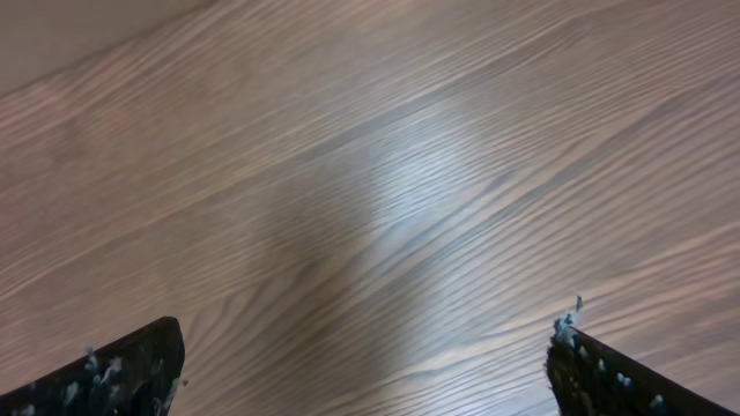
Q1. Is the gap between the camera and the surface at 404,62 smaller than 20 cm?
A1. Nope

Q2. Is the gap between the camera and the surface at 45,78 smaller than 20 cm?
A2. Nope

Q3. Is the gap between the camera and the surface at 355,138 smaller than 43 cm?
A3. Yep

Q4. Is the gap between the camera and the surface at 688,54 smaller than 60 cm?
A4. Yep

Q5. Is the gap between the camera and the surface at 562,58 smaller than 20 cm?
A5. Nope

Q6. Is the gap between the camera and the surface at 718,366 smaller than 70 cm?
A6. Yep

